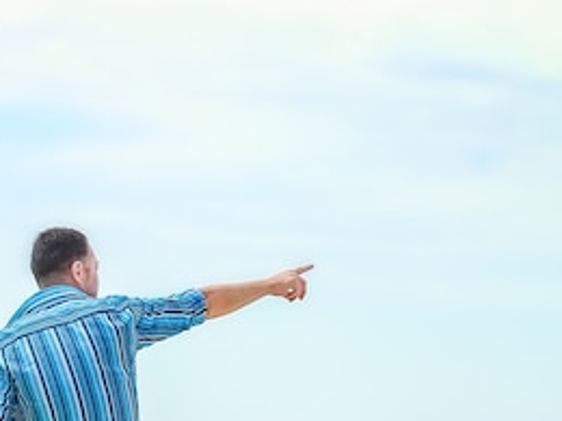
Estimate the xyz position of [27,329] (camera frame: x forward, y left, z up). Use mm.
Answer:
(5649, 1022, -480)

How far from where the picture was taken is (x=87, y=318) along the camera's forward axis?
5.68 metres

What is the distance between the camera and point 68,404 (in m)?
5.63

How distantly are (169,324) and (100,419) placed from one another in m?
0.48

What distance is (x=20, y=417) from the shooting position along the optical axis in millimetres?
5746

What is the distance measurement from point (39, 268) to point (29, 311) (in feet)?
0.69

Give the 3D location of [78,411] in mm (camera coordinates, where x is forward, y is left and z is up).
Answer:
(5647, 811, -810)

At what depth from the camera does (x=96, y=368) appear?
18.6ft

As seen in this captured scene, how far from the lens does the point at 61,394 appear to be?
221 inches

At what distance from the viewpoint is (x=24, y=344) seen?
221 inches

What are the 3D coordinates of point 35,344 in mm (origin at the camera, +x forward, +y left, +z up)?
(5616, 982, -538)

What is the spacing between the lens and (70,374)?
5.62 metres

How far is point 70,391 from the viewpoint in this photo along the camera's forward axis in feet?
18.5

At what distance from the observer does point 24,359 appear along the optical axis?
558 centimetres
